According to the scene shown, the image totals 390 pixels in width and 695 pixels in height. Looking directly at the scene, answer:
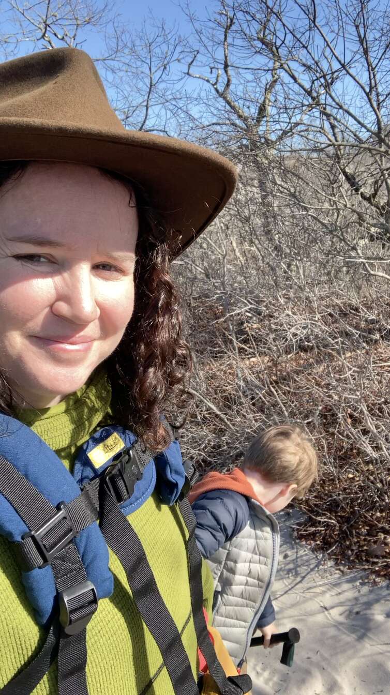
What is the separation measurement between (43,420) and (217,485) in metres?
1.47

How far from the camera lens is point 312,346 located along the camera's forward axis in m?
5.61

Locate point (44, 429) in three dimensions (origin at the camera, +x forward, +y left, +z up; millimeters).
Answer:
(1052, 310, -170)

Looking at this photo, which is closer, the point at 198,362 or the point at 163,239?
the point at 163,239

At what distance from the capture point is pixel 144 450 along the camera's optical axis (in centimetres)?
129

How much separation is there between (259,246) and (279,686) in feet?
19.9

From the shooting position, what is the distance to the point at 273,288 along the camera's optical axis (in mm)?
6367

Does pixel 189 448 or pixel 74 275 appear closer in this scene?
pixel 74 275

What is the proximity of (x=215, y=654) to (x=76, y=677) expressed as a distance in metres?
0.61

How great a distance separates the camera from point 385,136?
5.95 m

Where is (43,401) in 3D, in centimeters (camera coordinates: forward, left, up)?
(105, 31, -11)

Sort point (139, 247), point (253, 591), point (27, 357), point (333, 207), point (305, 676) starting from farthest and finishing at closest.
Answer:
point (333, 207) → point (305, 676) → point (253, 591) → point (139, 247) → point (27, 357)

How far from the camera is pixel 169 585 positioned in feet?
4.12

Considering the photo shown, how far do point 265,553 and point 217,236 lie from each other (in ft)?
21.8

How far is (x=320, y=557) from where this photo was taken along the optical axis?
410cm

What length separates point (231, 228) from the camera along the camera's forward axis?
832 centimetres

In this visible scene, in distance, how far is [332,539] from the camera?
420cm

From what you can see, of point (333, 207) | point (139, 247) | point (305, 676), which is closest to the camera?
point (139, 247)

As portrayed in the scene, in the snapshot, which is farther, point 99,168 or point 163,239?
point 163,239

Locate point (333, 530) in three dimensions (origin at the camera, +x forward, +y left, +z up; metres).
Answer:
(4.23, -1.15, -1.52)

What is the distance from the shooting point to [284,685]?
9.93ft

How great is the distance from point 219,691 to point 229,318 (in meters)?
4.72

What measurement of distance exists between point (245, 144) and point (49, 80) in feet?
19.8
